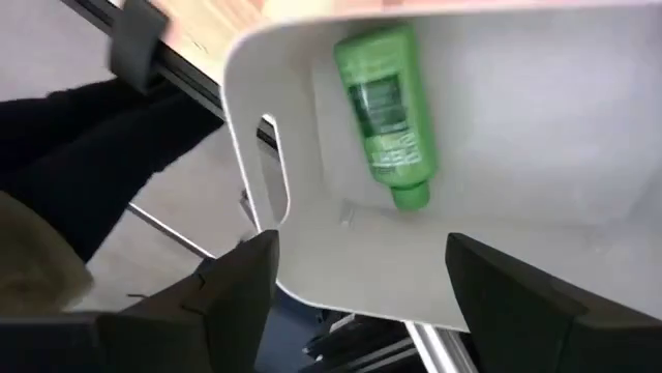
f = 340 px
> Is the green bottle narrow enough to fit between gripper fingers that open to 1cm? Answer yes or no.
No.
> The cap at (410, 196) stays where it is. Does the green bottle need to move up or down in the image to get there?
Down.
